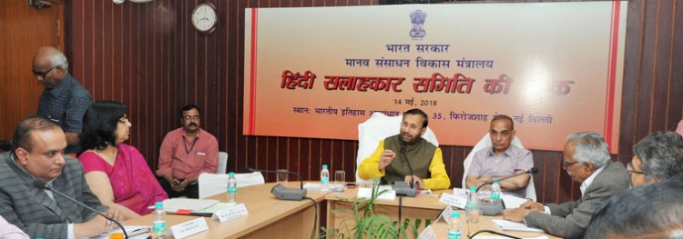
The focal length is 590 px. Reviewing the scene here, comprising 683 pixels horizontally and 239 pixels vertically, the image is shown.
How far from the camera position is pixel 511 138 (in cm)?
429

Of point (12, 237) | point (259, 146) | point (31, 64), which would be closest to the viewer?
point (12, 237)

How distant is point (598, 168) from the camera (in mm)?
2848

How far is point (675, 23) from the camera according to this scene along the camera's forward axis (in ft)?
15.3

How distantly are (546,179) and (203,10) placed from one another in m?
3.56

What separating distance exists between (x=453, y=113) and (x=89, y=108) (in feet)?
10.1

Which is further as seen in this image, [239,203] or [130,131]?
[130,131]

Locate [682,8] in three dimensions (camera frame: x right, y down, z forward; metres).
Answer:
(2.70, -0.88, 4.64)

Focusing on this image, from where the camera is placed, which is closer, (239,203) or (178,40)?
(239,203)

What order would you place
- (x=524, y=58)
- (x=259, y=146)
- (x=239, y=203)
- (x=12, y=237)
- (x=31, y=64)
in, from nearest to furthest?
1. (x=12, y=237)
2. (x=239, y=203)
3. (x=31, y=64)
4. (x=524, y=58)
5. (x=259, y=146)

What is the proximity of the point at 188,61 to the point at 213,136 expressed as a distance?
909 mm

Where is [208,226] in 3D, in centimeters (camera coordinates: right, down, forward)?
(-59, 48, 263)

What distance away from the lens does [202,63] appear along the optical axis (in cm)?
585

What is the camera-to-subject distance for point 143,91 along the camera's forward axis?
5344mm

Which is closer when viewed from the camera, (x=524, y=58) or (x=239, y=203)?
(x=239, y=203)

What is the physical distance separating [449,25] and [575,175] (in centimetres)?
243

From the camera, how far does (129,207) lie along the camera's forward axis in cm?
329

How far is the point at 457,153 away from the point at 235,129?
220cm

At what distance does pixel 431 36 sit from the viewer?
5.15 meters

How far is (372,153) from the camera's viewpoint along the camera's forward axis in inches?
175

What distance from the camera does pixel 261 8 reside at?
559cm

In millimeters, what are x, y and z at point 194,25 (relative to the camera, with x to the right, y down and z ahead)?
(-1446, -922, 5766)

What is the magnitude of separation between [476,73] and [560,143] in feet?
2.98
